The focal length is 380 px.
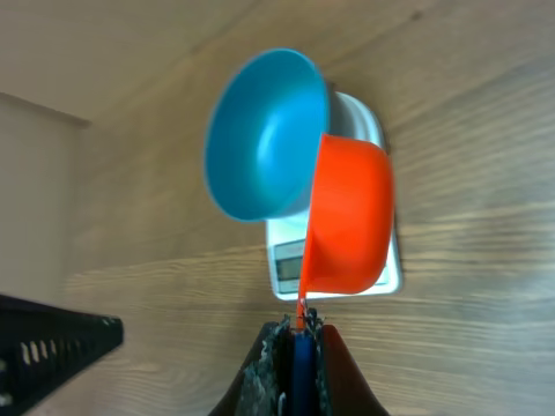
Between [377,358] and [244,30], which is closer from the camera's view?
[377,358]

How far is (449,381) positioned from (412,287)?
3.23 inches

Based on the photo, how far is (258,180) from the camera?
42.8 cm

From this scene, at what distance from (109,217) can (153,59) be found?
33.1 centimetres

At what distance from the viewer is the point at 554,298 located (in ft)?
0.837

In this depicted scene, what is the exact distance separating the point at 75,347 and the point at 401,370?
257 mm

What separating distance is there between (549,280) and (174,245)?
1.685 feet

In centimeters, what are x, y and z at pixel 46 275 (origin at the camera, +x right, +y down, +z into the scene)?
(-52.5, 15.5, 90.5)

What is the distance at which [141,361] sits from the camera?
0.632m

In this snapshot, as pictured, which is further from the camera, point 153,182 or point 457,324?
point 153,182

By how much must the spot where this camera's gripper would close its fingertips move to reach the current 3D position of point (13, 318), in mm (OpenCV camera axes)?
(-155, 27, 127)

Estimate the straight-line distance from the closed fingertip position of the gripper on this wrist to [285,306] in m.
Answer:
0.349

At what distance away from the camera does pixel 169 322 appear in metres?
0.594

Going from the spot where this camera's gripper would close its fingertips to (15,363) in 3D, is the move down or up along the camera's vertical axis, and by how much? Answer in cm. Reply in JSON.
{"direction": "down", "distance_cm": 4.9}

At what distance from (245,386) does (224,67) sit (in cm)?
59.9

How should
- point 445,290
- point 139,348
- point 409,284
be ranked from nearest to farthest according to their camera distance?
point 445,290 < point 409,284 < point 139,348

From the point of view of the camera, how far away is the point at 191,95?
0.657 m

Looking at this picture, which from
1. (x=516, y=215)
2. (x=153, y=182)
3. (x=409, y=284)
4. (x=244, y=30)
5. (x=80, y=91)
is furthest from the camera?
(x=80, y=91)

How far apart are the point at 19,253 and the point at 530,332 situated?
968 mm

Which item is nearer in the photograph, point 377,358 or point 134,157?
point 377,358

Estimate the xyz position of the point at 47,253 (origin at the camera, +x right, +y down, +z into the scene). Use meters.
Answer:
(-0.526, 0.105, 0.912)

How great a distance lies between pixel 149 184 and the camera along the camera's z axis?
0.709 metres

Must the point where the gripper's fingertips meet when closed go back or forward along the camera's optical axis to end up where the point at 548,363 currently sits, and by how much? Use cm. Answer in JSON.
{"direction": "forward", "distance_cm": 15.7}

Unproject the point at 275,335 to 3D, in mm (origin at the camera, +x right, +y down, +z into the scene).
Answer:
(0, 27, 81)

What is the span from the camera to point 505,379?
0.269m

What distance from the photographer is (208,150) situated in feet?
1.357

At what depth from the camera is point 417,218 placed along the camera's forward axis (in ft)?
1.110
